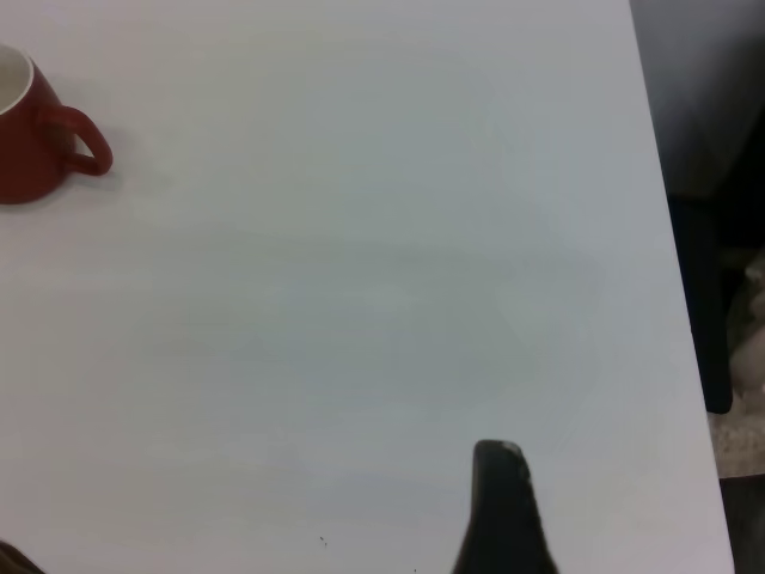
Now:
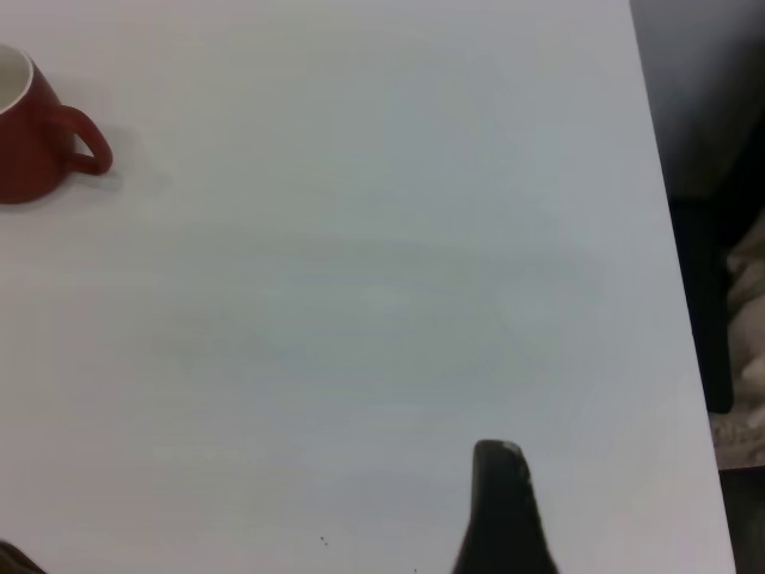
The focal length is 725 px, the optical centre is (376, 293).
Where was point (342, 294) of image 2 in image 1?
[341, 295]
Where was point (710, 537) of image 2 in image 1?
[709, 537]
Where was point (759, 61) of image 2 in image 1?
[759, 61]
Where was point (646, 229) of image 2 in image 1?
[645, 229]
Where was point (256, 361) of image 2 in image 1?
[256, 362]
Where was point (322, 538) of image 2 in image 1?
[321, 538]
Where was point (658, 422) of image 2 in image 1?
[656, 423]
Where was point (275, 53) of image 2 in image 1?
[275, 53]
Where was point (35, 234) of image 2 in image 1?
[35, 235]
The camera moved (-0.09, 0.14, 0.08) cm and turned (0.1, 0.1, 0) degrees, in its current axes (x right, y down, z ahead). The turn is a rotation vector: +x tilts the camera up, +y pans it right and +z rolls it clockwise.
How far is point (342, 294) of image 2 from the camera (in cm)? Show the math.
In image 1: (341, 295)
Lens distortion: small
Corrected for the turn = (341, 295) rotated by (-0.1, -0.1, 0) degrees = (340, 296)
Parallax in x = 340 − 342 = -2 px, too small to triangulate
Estimated depth ≈ 52.4 cm
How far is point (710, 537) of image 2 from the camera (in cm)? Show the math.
In image 1: (709, 537)
Lens distortion: small
Corrected for the turn = (709, 537) rotated by (-0.1, -0.1, 0) degrees = (708, 538)
Parallax in x = 708 − 710 = -2 px, too small to triangulate
Estimated depth ≈ 45.9 cm
